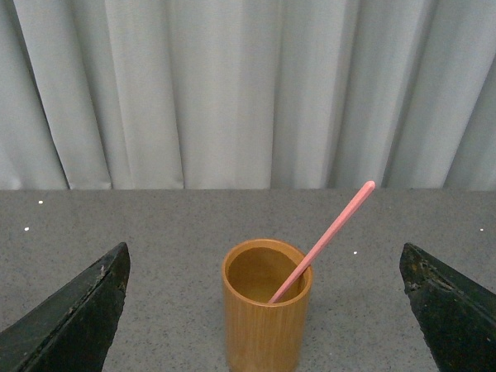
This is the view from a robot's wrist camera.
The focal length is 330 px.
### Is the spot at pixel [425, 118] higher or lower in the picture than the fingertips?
The spot at pixel [425, 118] is higher in the picture.

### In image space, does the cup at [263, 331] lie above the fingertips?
No.

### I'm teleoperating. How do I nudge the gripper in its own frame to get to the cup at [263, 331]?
The gripper should go 2 cm right, 19 cm down and 10 cm forward.

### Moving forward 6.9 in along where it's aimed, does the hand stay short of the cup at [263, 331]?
no

